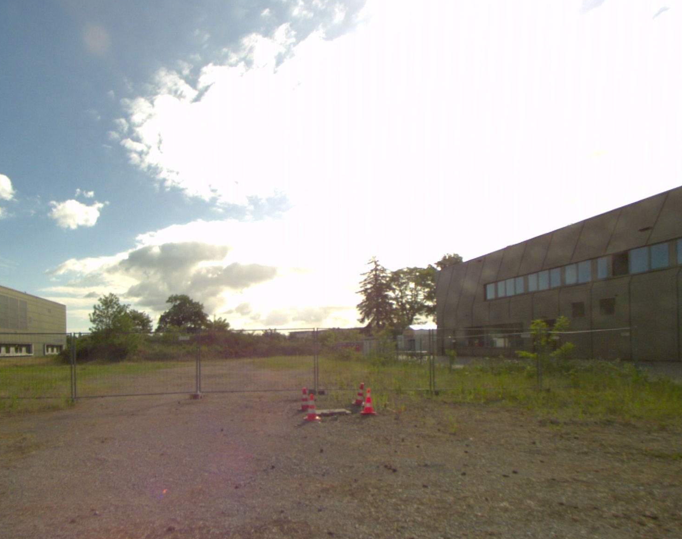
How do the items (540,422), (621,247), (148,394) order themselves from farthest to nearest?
(621,247), (148,394), (540,422)

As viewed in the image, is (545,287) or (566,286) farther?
(545,287)

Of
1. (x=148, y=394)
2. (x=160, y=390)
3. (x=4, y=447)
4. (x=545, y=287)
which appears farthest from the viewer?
(x=545, y=287)

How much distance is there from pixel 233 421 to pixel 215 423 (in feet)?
1.34

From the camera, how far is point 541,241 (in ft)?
127

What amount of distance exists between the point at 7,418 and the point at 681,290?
33.3m

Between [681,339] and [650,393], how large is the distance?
1953 cm

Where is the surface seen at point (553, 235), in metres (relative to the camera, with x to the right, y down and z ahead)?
(15.77, -2.19, 37.41)

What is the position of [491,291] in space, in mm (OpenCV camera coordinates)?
(14225, 2651, 45832)

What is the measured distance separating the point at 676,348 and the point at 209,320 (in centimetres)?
6399

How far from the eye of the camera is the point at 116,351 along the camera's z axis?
4312 centimetres

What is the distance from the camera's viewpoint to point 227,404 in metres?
10.8

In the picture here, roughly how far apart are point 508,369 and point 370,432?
45.4 feet

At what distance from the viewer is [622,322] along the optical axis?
31.1 metres

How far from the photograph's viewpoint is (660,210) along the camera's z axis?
2989cm

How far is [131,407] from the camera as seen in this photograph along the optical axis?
10118 mm

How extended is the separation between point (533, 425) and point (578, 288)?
28906 mm

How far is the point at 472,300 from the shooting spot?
4670 centimetres

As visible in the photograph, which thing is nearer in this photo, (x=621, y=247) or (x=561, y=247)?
(x=621, y=247)

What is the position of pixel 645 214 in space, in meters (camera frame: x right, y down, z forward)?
(17.89, -2.83, 30.78)

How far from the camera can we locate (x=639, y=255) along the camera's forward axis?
33.2 meters

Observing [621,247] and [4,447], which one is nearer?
[4,447]

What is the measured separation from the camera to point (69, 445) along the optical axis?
244 inches
